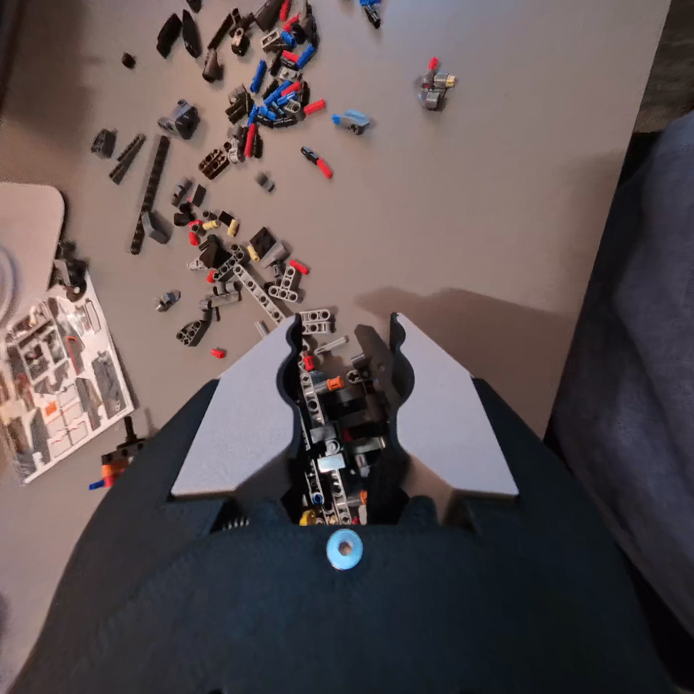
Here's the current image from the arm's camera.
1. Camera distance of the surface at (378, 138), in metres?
0.197 metres
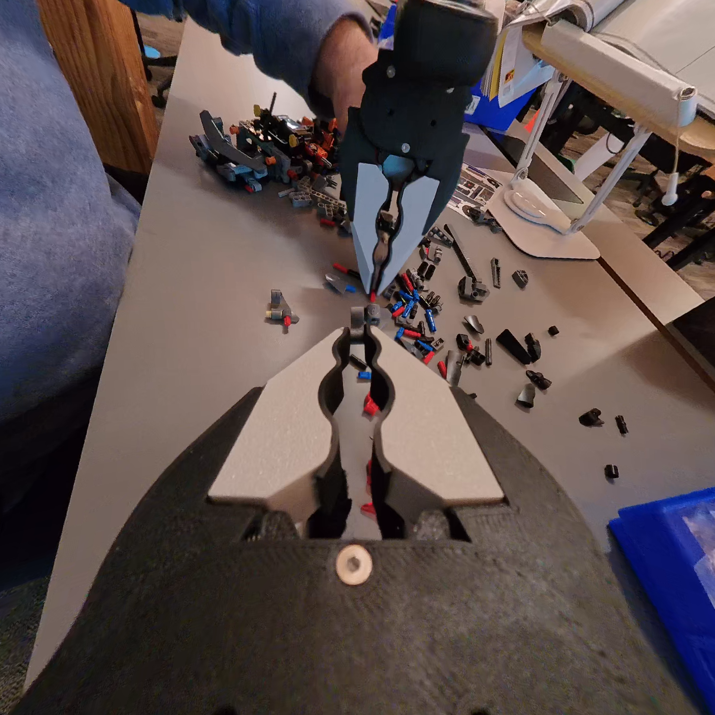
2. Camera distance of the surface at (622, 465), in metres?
0.250 metres
